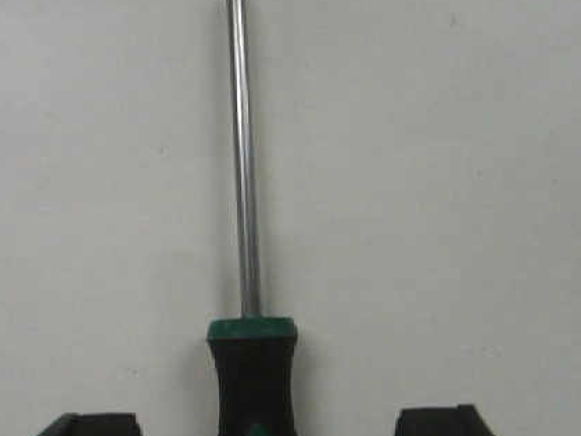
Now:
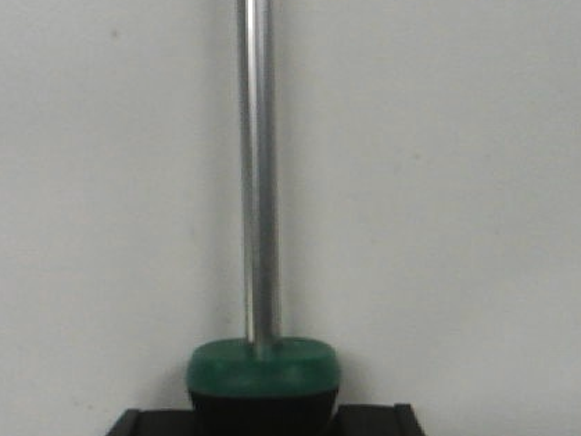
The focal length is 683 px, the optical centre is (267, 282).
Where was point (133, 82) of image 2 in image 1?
[178, 178]
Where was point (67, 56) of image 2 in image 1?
[140, 162]
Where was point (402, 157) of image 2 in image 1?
[336, 225]
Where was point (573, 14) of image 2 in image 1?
[435, 146]
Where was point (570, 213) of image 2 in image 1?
[438, 261]
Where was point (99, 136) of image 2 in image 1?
[155, 208]
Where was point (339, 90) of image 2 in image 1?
[298, 185]
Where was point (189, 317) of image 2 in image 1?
[204, 318]
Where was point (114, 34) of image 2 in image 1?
[168, 151]
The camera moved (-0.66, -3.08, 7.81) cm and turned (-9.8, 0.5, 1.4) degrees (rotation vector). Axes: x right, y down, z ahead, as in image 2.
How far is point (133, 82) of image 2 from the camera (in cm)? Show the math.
Match in image 1: (178, 178)
Lens distortion: small
With the camera's turn undone = (178, 178) rotated by (9.8, -0.5, -1.4) degrees = (164, 56)
Parallax in x = 164 - 133 = 31 px
Pixels from centre = 164 - 267 = -103 px
Depth = (focal length × move right - pixels from centre × move ahead) / parallax = (683 × (-0.66) - (-103) × 7.81) / 31 = (-450.78 - (-804.43)) / 31 = 353.65 / 31 = 11.4 cm
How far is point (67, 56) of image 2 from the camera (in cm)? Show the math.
Match in image 1: (140, 162)
Lens distortion: small
With the camera's turn undone = (140, 162) rotated by (9.8, -0.5, -1.4) degrees = (123, 40)
Parallax in x = 123 - 67 = 56 px
Pixels from centre = 123 - 267 = -144 px
Depth = (focal length × move right - pixels from centre × move ahead) / parallax = (683 × (-0.66) - (-144) × 7.81) / 56 = (-450.78 - (-1124.64)) / 56 = 673.86 / 56 = 12.0 cm
